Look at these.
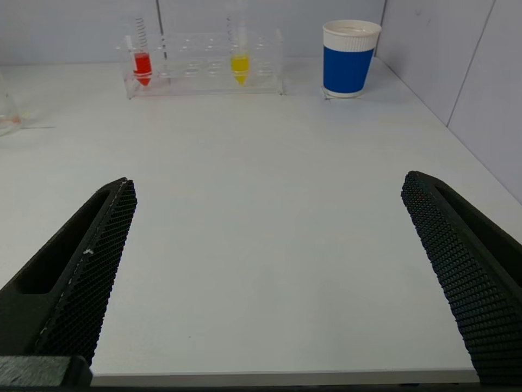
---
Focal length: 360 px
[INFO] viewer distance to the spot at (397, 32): 59.2 centimetres
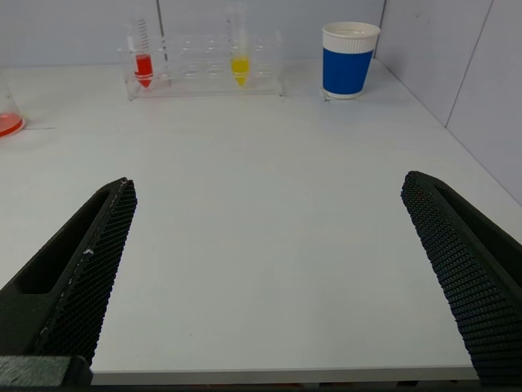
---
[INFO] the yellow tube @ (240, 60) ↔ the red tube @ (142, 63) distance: 14.6 centimetres
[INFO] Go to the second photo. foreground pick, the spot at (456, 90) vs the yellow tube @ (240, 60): The spot at (456, 90)
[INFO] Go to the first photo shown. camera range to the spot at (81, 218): 10.0 centimetres
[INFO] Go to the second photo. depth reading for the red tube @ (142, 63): 51.7 centimetres
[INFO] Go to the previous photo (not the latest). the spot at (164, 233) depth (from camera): 30.3 centimetres
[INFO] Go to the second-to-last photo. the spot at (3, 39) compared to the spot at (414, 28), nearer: The spot at (414, 28)
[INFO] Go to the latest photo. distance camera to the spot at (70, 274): 8.0 centimetres
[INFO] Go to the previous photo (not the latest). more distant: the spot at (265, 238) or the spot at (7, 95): The spot at (7, 95)
